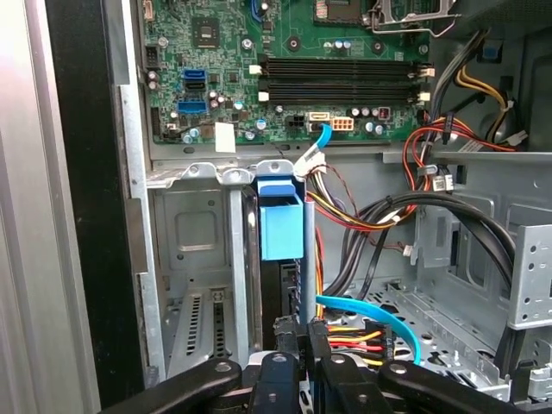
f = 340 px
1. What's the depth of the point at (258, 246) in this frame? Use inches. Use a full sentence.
The depth of the point at (258, 246) is 6.8 inches.
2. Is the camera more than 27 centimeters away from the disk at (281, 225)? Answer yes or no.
No
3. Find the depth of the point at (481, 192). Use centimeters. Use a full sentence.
Seen from the camera, the point at (481, 192) lies at a depth of 26.3 centimeters.
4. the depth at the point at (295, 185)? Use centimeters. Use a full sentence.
The camera is separated from the point at (295, 185) by 16.7 centimeters.
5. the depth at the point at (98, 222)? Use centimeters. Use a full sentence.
Seen from the camera, the point at (98, 222) lies at a depth of 13.5 centimeters.
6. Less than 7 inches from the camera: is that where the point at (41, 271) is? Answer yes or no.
No
